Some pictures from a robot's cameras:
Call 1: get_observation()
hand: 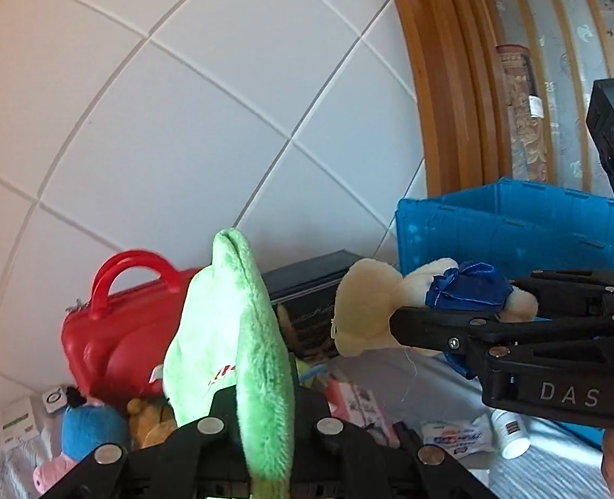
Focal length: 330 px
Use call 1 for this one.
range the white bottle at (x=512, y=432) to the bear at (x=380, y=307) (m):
0.38
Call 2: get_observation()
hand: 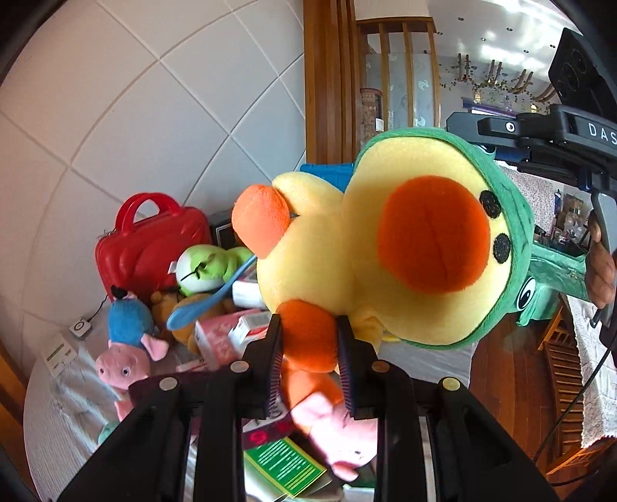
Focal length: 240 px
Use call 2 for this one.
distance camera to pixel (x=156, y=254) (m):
0.42
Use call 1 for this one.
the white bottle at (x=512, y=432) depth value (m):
0.34
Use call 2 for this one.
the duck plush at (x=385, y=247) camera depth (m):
0.10
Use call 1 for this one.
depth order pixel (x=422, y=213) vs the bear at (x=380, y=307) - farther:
pixel (x=422, y=213)
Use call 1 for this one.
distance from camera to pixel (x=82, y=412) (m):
0.33
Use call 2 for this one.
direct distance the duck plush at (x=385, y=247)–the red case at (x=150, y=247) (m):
0.47
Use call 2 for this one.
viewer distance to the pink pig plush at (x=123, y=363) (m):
0.28
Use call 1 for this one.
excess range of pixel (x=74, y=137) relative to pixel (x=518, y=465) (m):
0.20
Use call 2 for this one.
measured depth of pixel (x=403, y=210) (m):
0.09
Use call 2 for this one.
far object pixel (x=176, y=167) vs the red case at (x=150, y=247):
pixel (x=176, y=167)
